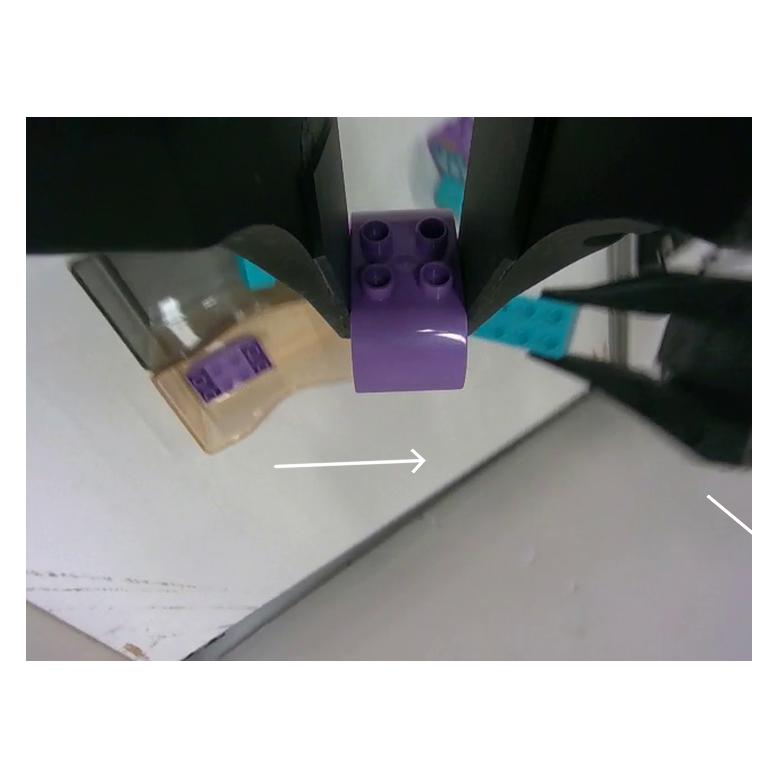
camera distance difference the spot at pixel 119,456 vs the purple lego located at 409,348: 255 millimetres
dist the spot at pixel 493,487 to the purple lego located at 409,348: 594 millimetres
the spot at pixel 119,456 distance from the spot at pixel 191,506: 86 millimetres
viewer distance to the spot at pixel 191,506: 427 millimetres
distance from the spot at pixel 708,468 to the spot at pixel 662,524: 107 millimetres
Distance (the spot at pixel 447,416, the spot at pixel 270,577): 279 millimetres
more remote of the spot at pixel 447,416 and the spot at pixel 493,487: The spot at pixel 493,487
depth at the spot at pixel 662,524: 541 millimetres
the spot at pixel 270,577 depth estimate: 519 millimetres
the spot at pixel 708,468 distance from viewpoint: 575 millimetres
